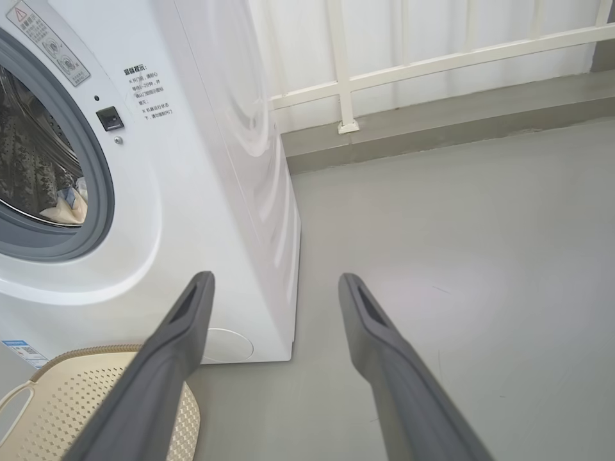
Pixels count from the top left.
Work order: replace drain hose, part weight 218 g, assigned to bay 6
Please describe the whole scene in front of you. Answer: A white front-loading washing machine with laundry inside stands on the left, with a cream perforated basket in front of it. The floor is smooth and grey, and a white railing runs along a low ledge at the back. Two grey gripper fingers reach in from the bottom of the view.
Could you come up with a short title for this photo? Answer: Laundry corner by a railing
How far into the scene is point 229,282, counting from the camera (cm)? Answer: It's 39.8 centimetres away.
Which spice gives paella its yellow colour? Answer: Saffron
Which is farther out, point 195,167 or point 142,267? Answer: Farther: point 142,267
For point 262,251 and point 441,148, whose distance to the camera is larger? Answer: Point 441,148 is the more distant one.
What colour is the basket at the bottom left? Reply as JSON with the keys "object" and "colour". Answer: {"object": "basket", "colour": "cream"}
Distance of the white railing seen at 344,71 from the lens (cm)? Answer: 100.7 centimetres, roughly.
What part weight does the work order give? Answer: 218 g
